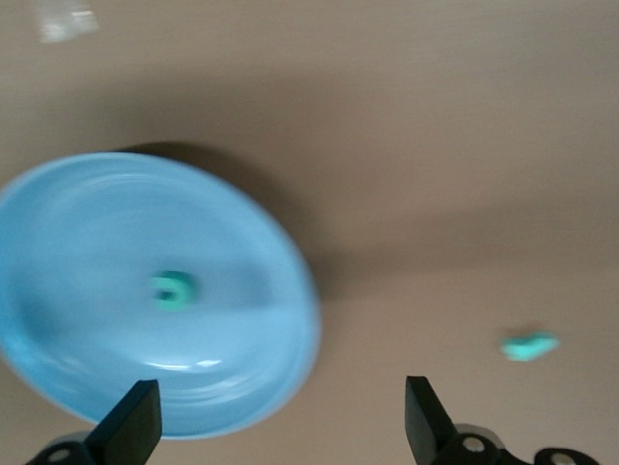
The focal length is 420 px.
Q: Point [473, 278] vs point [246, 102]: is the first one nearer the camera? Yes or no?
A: No.
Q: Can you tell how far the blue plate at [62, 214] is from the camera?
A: 0.235 metres.
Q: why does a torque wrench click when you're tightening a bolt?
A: It clicks to tell you the set torque has been reached, so you don't overtighten the bolt.
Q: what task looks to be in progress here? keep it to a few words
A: probably putting small teal pieces on a plate
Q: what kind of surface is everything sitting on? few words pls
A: a plain beige-brown surface
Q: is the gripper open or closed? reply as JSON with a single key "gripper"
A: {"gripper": "open"}
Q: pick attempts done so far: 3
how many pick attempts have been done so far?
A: 3 pick attempts have been done so far.
